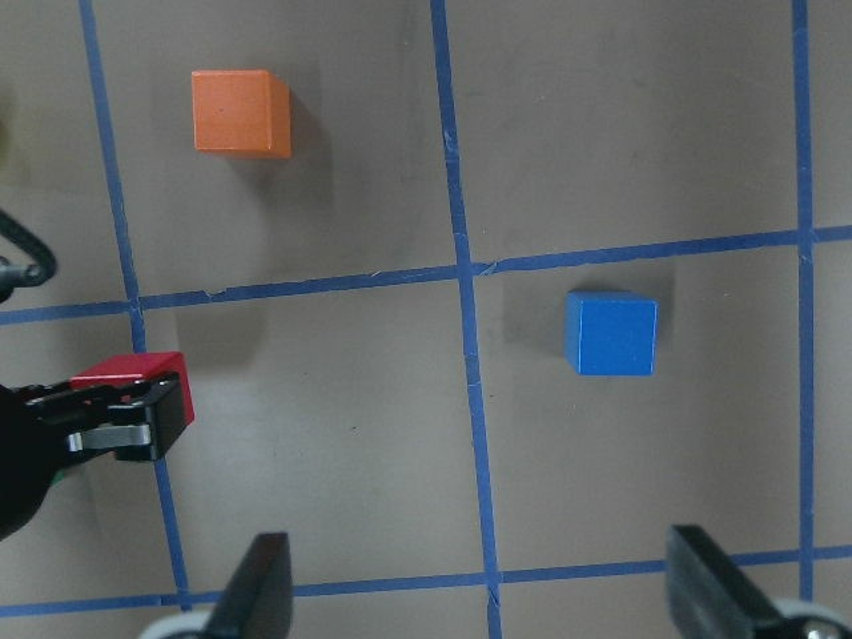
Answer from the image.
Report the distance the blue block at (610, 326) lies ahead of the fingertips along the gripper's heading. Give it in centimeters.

Approx. 23.9 cm.

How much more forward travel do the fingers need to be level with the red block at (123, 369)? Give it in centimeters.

It's 19.3 cm.

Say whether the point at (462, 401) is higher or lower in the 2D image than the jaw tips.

In the 2D image, the point at (462, 401) appears higher than the jaw tips.

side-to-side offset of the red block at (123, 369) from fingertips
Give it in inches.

7.3 in to the left.

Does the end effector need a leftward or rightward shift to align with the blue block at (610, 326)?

Right, that's it.

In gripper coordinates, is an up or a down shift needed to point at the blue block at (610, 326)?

Shift up.

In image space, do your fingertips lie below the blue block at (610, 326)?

Yes.

